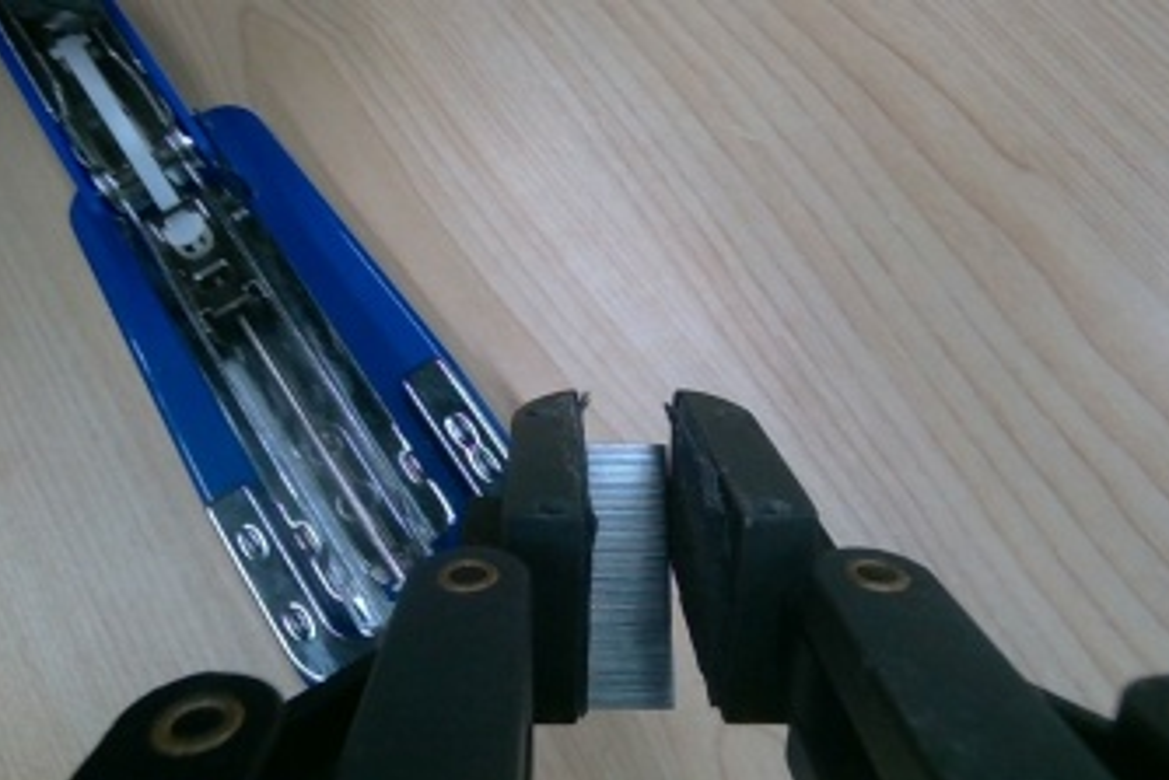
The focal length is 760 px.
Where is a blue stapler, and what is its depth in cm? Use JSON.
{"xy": [334, 424], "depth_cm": 14.2}
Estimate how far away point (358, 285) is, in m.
0.159
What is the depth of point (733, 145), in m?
0.178
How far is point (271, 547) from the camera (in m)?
0.139
